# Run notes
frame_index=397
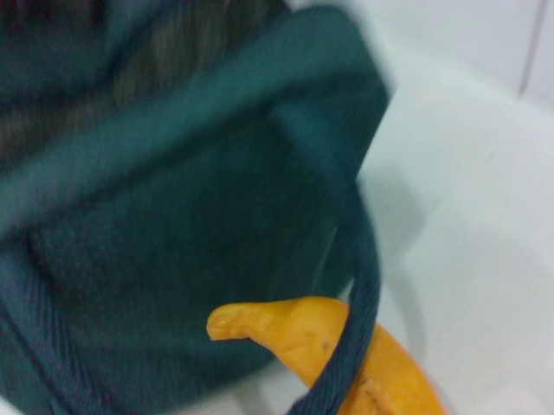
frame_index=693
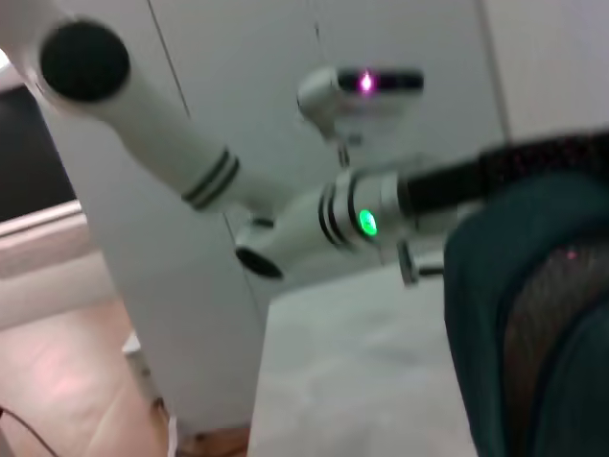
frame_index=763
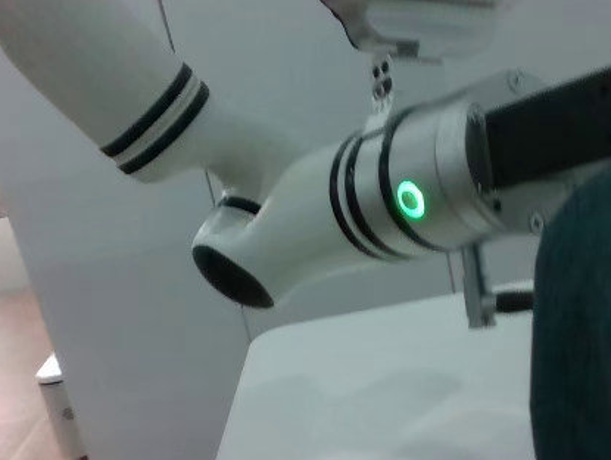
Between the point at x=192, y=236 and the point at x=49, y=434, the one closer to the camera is the point at x=192, y=236.
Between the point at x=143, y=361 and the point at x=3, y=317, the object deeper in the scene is the point at x=3, y=317.
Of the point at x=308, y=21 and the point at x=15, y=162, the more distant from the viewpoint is the point at x=15, y=162.
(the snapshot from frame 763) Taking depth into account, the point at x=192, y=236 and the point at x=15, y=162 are 334 mm apart.
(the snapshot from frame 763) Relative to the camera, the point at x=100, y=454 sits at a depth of 1775 mm.
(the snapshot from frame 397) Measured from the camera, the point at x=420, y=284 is 376 mm away.
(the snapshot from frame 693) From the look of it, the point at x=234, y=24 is 1379 mm from the camera.
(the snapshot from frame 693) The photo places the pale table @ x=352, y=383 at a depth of 521 mm.
